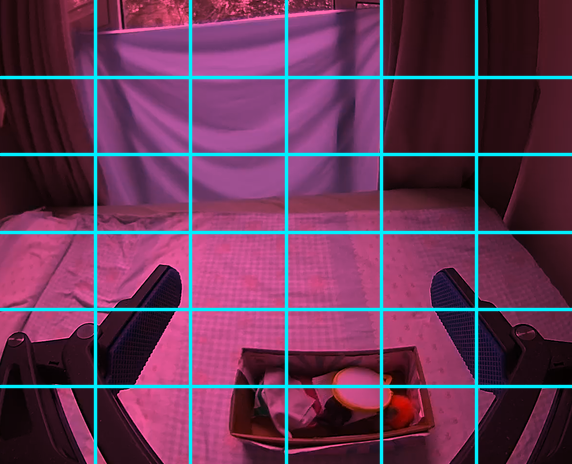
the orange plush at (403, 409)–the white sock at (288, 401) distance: 20.0 cm
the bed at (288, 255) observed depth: 82.0 cm
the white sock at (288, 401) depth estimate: 47.1 cm
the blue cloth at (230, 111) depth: 104.7 cm
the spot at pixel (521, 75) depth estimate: 66.0 cm
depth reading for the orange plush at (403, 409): 42.2 cm
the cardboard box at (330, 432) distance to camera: 43.7 cm
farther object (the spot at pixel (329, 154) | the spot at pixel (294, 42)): the spot at pixel (329, 154)
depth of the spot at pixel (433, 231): 82.2 cm
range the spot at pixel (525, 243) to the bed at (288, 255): 89.8 cm
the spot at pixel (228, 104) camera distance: 103.0 cm
